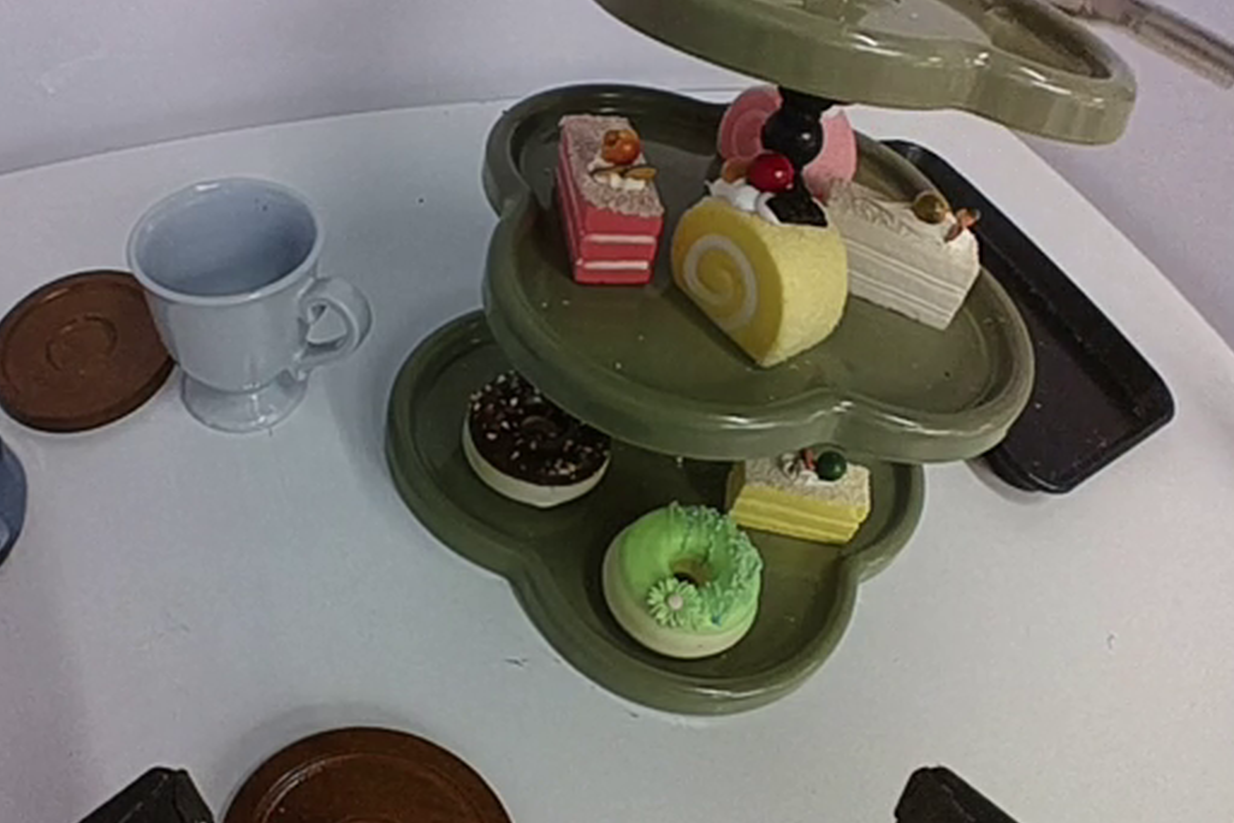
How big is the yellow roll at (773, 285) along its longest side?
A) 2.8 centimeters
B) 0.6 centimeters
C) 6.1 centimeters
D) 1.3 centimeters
C) 6.1 centimeters
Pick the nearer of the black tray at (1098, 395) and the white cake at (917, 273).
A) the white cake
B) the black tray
A) the white cake
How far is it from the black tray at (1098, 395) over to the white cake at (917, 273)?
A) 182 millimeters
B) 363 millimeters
B) 363 millimeters
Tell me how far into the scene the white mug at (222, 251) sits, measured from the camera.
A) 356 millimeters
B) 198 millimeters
A) 356 millimeters
